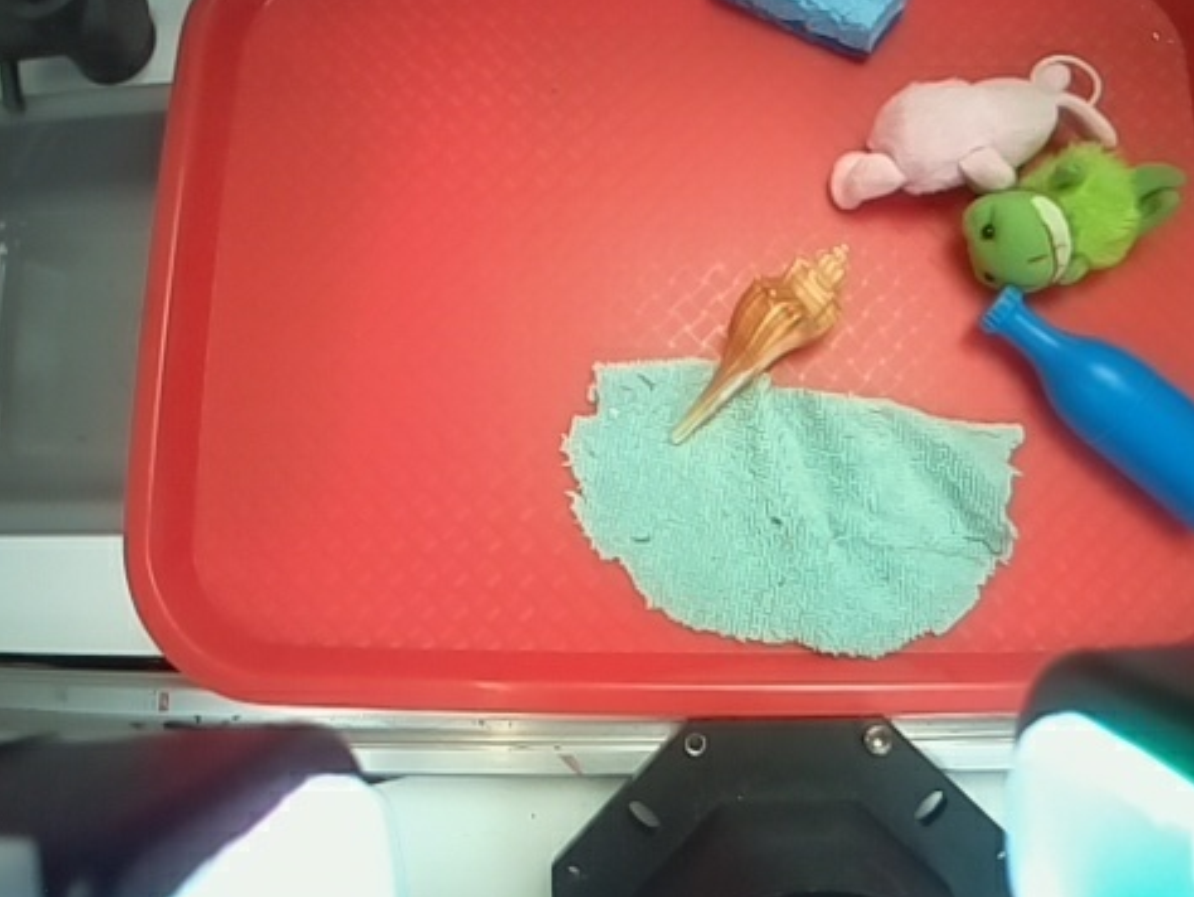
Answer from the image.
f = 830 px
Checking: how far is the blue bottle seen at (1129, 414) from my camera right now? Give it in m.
0.273m
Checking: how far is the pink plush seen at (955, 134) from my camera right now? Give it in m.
0.276m
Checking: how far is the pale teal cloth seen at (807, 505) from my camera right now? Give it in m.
0.293m
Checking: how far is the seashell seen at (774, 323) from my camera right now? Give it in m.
0.276m
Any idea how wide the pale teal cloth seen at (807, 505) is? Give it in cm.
8.9cm
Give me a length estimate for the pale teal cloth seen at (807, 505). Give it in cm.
15.8cm
